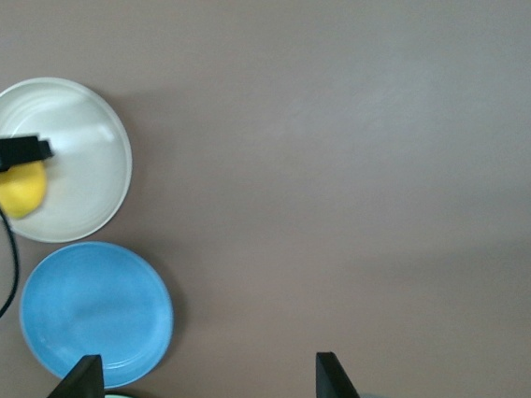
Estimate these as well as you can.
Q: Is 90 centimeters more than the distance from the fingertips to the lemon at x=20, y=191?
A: yes
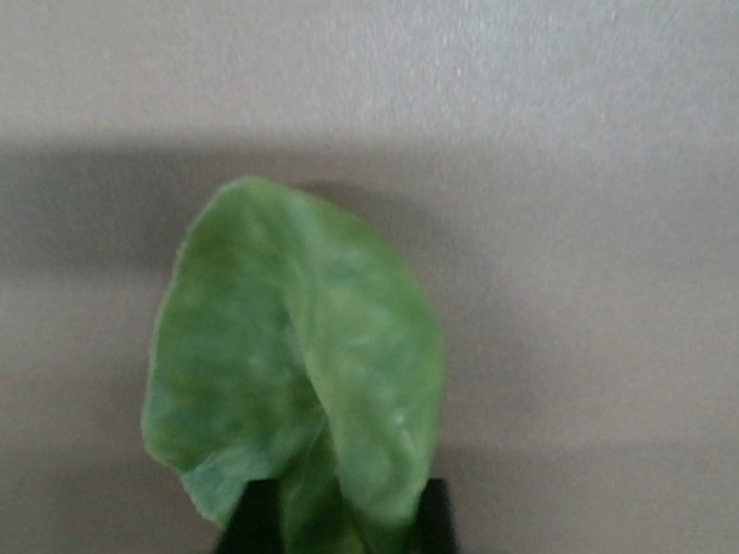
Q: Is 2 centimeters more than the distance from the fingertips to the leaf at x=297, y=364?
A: no
